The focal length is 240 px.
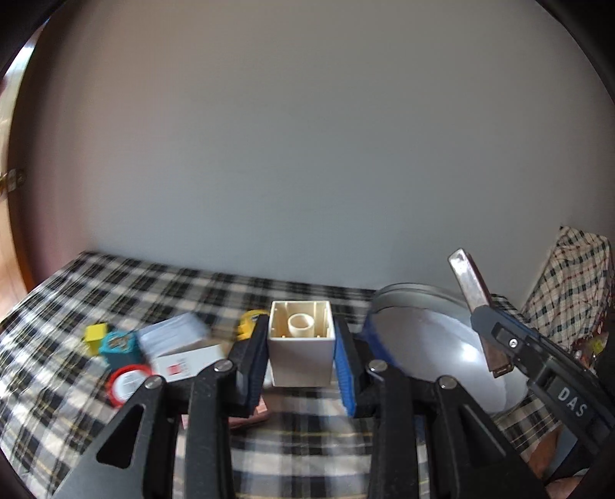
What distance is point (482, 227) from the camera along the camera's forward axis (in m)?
0.419

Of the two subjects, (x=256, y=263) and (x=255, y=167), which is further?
(x=256, y=263)

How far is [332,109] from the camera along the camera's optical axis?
323 mm

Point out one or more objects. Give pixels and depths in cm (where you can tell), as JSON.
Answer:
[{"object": "small yellow cube", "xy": [95, 333]}, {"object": "black-and-white plaid sheet", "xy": [77, 415]}, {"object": "plain white wall", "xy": [308, 154], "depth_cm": 35.6}, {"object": "yellow block", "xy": [250, 324]}, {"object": "teal block", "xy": [119, 347], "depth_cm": 18.2}, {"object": "round blue tin", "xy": [431, 346], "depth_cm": 30.6}]

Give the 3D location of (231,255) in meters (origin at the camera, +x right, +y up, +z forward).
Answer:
(-0.126, 0.013, 0.419)

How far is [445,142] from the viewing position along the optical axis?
341 mm

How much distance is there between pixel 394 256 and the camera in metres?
0.438

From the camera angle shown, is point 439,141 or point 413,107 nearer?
point 413,107

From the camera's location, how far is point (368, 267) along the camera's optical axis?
17.51 inches

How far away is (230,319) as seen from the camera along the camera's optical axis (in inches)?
12.34

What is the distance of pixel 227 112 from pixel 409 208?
363mm

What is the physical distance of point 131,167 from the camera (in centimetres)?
33.8

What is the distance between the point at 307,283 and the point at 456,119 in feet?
1.465

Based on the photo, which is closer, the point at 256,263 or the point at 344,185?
the point at 344,185

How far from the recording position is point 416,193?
386 millimetres

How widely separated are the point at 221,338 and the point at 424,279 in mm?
422

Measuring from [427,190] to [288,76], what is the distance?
1.049 feet

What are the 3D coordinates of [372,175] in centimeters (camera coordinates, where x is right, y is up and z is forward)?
(12.3, 14.9, 37.2)
